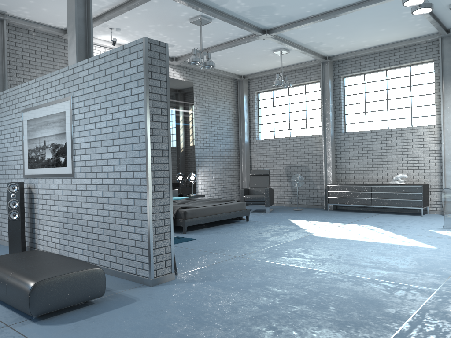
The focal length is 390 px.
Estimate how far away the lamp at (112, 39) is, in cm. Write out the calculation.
Endpoints: (112, 28), (114, 45)
Physical span ~ 35.9 cm
Span in the image = sqrt((114 - 112)**2 + (45 - 28)**2) = 17 px
Depth = focal length * physical span / span in the image = 390 * 35.9 / 17 = 823.6 cm
